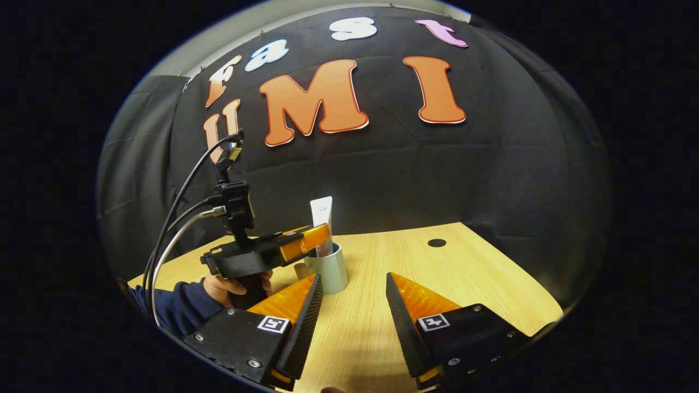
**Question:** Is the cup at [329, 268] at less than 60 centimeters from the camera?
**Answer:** yep

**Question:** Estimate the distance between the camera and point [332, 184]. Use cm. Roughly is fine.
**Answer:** 53 centimeters

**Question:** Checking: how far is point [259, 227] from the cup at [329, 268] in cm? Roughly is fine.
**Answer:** 51 centimeters

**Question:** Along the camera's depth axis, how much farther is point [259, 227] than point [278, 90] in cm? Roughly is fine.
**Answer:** 21 centimeters

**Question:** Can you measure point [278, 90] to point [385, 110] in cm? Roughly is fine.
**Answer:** 37 centimeters

